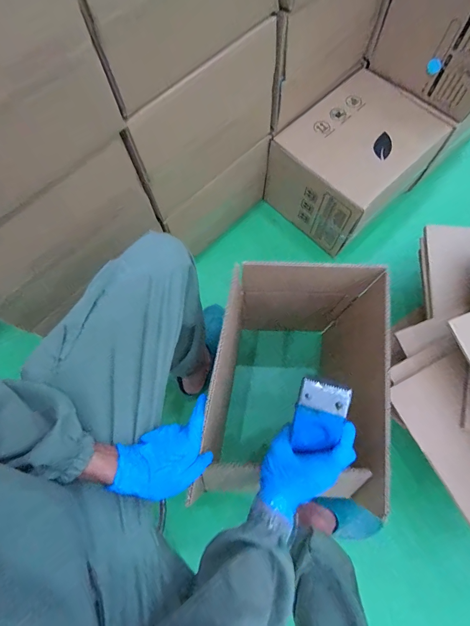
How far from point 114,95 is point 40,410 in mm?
455

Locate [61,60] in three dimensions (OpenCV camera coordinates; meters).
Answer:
(-0.212, -0.308, 0.394)

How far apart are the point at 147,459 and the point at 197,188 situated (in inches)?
24.38

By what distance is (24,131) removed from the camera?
0.420 m

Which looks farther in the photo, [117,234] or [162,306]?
[117,234]

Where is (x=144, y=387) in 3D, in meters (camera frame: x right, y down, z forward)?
(-0.128, 0.106, 0.459)

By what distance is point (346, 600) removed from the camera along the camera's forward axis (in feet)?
1.671

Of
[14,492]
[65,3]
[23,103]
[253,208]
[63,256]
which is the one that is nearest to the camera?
[14,492]

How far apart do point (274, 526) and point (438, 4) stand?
1088 millimetres

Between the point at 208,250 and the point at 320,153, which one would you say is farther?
the point at 208,250

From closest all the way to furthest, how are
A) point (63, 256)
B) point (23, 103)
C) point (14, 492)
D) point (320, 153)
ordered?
point (14, 492), point (23, 103), point (63, 256), point (320, 153)

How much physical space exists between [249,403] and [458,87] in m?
0.965

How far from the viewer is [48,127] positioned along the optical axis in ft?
1.448

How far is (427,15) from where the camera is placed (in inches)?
29.69

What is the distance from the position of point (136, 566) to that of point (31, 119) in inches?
22.58

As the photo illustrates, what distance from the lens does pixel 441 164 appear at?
3.699ft

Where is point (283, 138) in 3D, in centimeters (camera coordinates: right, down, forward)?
(12.9, -46.7, 86.7)

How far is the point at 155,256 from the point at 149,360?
5.99 inches

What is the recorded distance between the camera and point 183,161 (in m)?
0.659

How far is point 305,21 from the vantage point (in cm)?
64.5

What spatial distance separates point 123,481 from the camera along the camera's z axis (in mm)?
384

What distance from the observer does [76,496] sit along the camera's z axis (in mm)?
385
